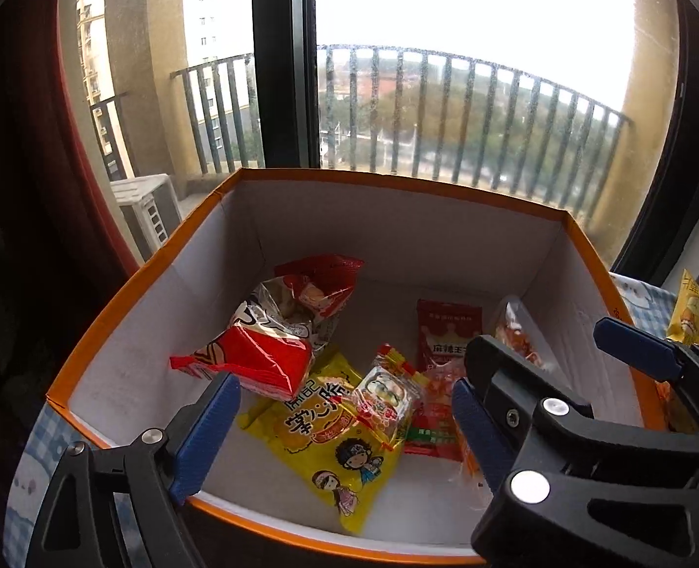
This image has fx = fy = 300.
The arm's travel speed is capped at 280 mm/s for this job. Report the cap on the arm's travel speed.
The arm's travel speed is capped at 280 mm/s.
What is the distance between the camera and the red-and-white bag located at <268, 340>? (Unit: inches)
6.3
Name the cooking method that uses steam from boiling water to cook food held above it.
Steaming.
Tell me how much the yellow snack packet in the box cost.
Can't tell from the photo.
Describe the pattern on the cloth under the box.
The cloth has a blue and white checked pattern.
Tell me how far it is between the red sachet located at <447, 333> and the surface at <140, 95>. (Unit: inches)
95.3
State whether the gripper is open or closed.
It is open.
